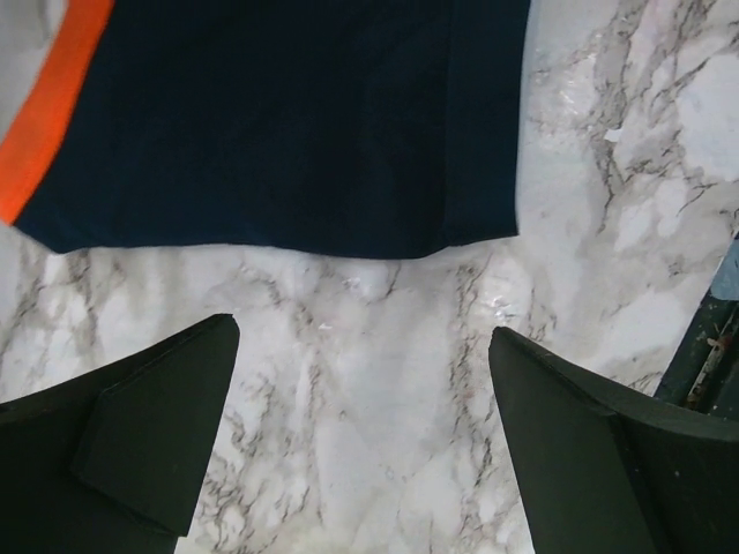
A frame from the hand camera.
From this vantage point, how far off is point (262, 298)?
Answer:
Approximately 23.4 centimetres.
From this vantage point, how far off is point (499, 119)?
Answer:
Approximately 20.0 centimetres.
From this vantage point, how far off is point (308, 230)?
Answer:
Approximately 21.3 centimetres.
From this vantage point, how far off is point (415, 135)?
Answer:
Approximately 20.4 centimetres.
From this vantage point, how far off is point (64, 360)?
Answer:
Approximately 25.0 centimetres.
